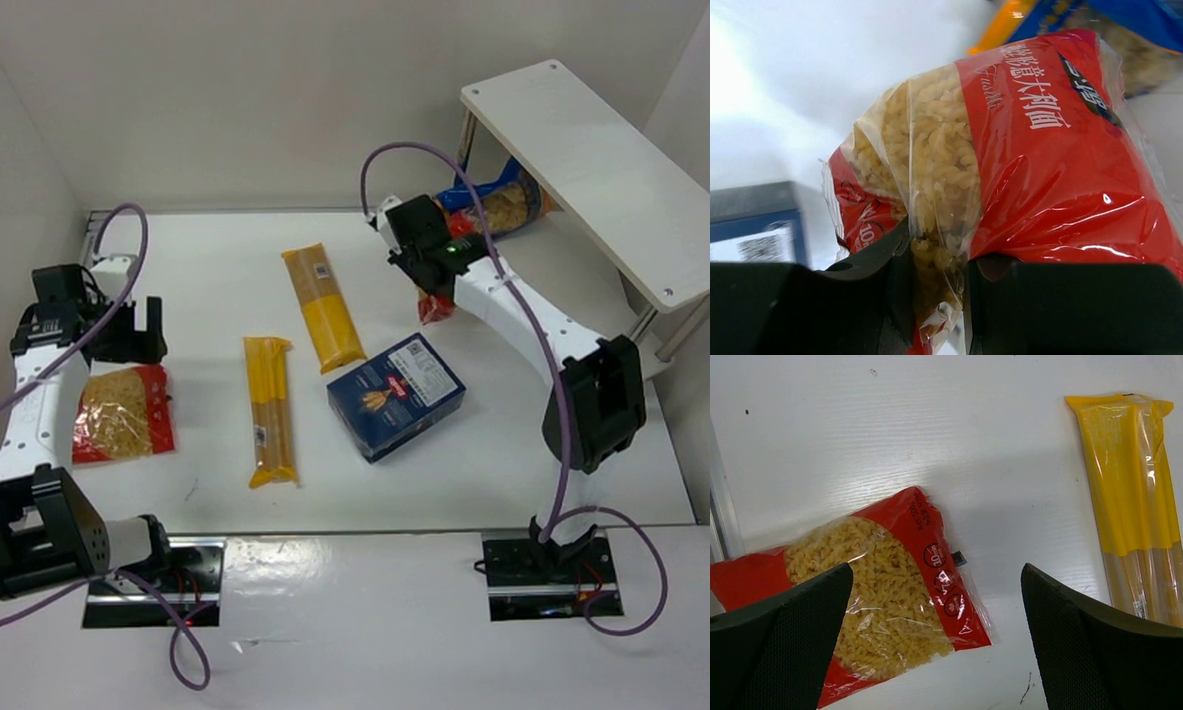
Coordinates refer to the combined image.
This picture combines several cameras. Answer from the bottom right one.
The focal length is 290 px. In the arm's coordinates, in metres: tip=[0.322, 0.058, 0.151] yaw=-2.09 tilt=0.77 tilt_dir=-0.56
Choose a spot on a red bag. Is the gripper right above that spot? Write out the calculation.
Red bag: pixel (880, 606)
Where the gripper would land: (936, 541)
Gap right in the image ≈ -0.049 m
Gap up in the image ≈ -0.059 m
Image right, in the arm's axes = (cos(yaw), sin(yaw)) = (cos(-2.09), sin(-2.09)) = (-0.496, -0.868)
Image up, in the arm's axes = (-sin(yaw), cos(yaw)) = (0.868, -0.496)
Move = gap right · image right + gap up · image up = -0.049 · (-0.496, -0.868) + (-0.059) · (0.868, -0.496) = (-0.027, 0.072) m
Target = tip + move = (0.322, 0.058) + (-0.027, 0.072) = (0.295, 0.130) m
Length of the move = √((-0.027)² + 0.072²) = 0.077 m
Lined up (within 0.02 m)? 0.077 ≥ 0.02, so no
